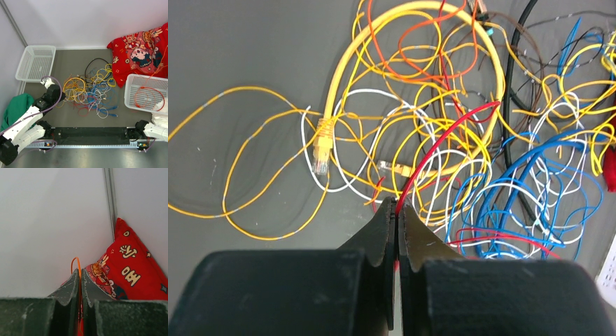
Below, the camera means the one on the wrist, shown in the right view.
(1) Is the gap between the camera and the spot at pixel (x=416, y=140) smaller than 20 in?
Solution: yes
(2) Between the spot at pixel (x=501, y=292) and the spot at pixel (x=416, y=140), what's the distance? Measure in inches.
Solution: 9.3
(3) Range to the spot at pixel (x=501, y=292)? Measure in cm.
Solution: 3.1
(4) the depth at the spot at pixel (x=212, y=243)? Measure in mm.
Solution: 198
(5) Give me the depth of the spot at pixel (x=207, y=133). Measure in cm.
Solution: 19.0
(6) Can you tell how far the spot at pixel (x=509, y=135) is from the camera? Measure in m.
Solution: 0.310
